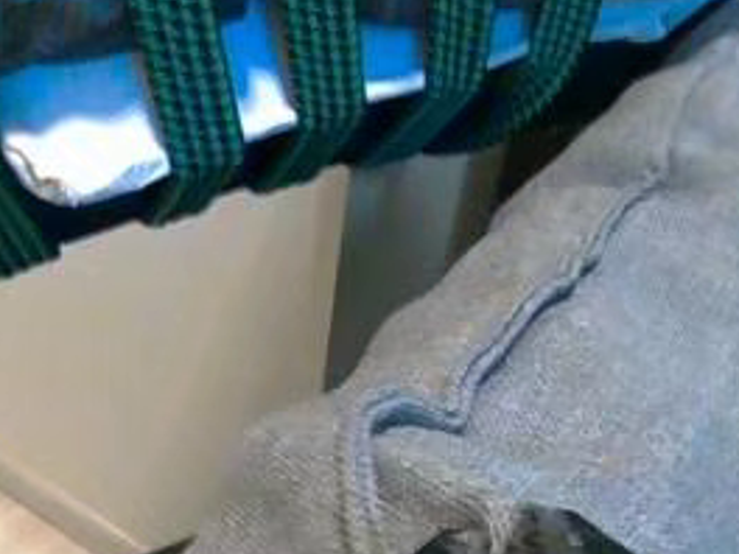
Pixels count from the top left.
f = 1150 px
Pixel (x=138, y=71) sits 188 millimeters from the camera.
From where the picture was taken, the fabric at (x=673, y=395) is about 150 millimeters away.
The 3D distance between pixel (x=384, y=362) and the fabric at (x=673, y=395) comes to 39 millimeters.
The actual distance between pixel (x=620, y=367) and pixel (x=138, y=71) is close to 91 millimeters.
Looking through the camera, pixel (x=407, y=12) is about 209 millimeters away.
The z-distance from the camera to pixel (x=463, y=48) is 217 millimeters.
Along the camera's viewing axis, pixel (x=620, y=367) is 153 millimeters out.
